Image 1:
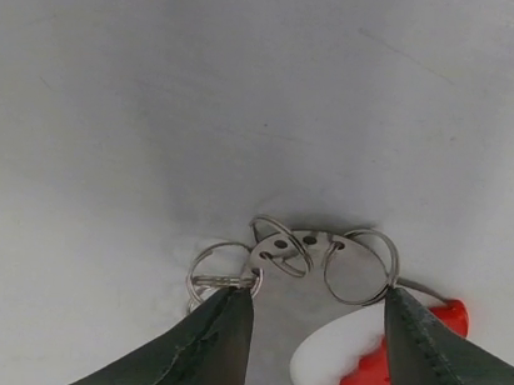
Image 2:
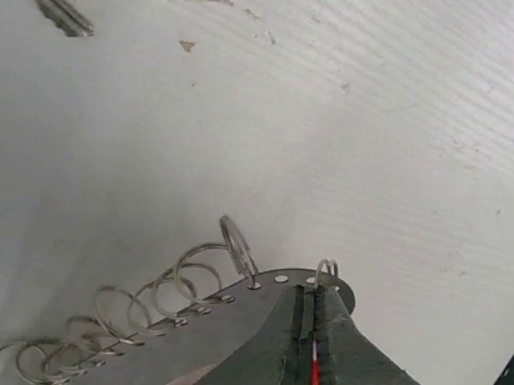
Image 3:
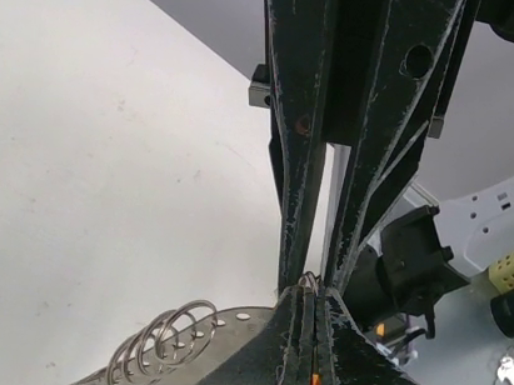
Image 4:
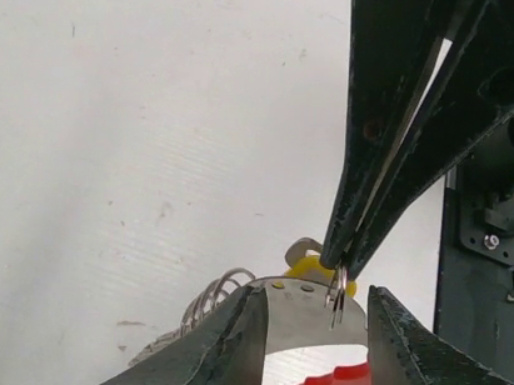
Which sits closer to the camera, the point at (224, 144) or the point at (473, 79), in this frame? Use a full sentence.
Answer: Of the point at (224, 144) and the point at (473, 79), nearest the camera position is the point at (473, 79).
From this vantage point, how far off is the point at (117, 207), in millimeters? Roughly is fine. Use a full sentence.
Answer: The point at (117, 207) lies at roughly 391 mm from the camera.
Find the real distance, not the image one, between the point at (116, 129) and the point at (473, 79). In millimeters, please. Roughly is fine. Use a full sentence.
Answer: The vector from the point at (116, 129) to the point at (473, 79) has a length of 343 mm.
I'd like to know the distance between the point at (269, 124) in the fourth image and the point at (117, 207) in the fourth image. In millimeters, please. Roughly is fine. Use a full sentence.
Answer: The point at (269, 124) in the fourth image and the point at (117, 207) in the fourth image sit about 148 mm from each other.
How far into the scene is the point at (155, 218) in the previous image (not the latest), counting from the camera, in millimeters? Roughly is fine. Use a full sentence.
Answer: The point at (155, 218) in the previous image (not the latest) sits 487 mm from the camera.
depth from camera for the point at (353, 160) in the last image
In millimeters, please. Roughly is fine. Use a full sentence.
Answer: The camera sees the point at (353, 160) in the last image at a depth of 135 mm.
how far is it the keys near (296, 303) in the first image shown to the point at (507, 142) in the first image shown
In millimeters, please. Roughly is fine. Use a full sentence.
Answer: Measured point to point, the keys near (296, 303) in the first image shown and the point at (507, 142) in the first image shown are 98 mm apart.
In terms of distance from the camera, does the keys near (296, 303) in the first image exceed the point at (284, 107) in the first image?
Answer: yes
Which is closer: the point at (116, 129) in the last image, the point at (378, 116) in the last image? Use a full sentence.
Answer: The point at (116, 129) in the last image and the point at (378, 116) in the last image differ in depth, and the closer of them is the point at (378, 116) in the last image.
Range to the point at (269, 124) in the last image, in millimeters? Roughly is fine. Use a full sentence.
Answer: The estimated depth of the point at (269, 124) in the last image from the camera is 468 mm.
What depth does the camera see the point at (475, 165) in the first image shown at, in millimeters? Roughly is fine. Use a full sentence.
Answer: The point at (475, 165) in the first image shown appears at a camera distance of 125 mm.
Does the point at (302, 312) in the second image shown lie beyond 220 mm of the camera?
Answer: no
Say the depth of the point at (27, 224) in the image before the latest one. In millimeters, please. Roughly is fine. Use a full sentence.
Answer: Measured from the camera, the point at (27, 224) in the image before the latest one is 409 mm away.
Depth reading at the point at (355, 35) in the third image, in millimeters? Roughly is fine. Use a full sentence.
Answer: The point at (355, 35) in the third image sits 163 mm from the camera.
